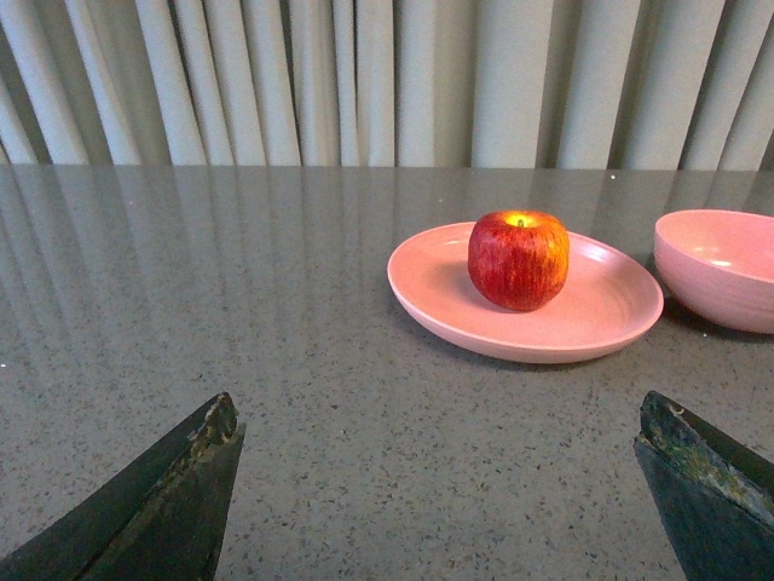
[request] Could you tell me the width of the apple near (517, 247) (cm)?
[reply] 6.6
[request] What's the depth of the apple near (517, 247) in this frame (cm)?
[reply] 31.5
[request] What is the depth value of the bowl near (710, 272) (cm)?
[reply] 30.3
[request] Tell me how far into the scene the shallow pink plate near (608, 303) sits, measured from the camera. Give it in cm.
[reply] 35.4
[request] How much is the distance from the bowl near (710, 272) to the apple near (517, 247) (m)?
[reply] 0.122
